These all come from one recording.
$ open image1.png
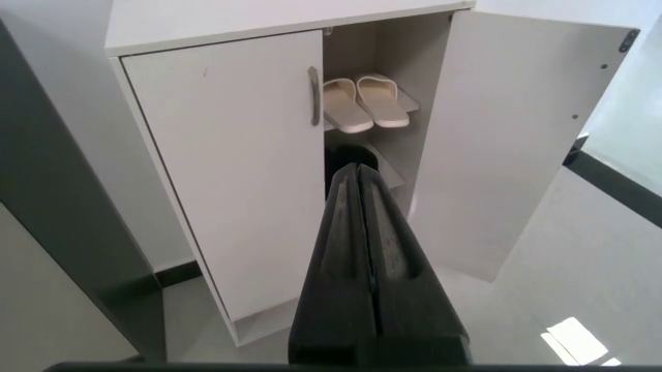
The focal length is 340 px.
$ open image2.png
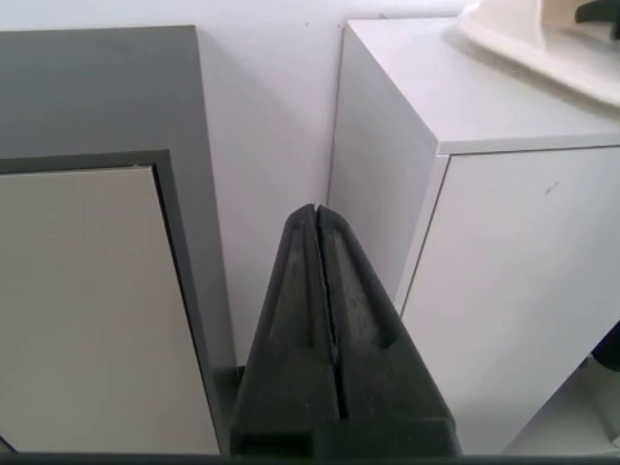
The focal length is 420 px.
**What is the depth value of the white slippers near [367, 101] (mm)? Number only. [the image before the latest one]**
663

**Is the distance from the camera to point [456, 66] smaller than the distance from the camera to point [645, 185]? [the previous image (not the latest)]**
Yes.

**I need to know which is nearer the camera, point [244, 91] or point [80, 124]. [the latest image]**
point [80, 124]

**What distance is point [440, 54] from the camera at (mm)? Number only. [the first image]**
608

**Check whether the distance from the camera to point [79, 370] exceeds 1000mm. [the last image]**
No.

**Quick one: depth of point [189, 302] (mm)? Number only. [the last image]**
407

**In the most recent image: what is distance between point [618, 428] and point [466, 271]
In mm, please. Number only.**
641

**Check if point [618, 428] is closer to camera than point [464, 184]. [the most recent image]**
No.

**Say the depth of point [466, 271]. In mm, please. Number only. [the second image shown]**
408

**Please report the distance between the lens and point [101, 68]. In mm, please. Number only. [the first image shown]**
641

